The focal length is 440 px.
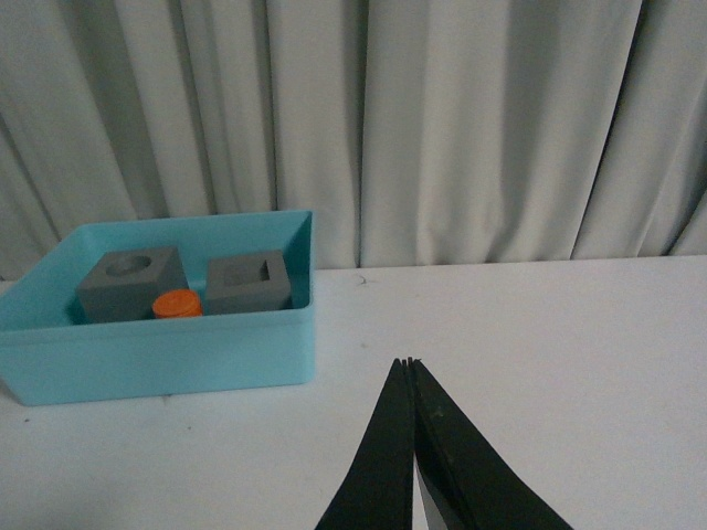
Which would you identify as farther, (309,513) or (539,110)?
(539,110)

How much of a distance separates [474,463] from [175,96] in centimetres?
55.6

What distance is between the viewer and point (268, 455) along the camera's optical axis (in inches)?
15.31

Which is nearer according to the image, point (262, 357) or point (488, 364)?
point (262, 357)

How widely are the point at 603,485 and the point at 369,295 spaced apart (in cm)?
33.4

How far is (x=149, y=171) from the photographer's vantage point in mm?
580

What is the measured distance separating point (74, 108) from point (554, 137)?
58.5 cm

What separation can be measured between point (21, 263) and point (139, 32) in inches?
15.58

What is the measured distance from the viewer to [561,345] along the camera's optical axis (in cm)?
50.2

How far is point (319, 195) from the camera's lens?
594mm

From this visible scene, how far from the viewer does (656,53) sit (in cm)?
48.5

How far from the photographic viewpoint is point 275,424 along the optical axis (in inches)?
16.46

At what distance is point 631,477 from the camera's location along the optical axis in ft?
1.19

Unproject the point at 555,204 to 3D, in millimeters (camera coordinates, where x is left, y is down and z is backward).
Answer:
(-280, -91, -610)

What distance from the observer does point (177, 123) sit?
53.0cm

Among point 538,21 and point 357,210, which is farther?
point 357,210

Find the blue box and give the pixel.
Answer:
(166, 358)

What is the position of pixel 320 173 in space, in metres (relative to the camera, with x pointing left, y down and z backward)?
(0.044, -0.126, -0.577)
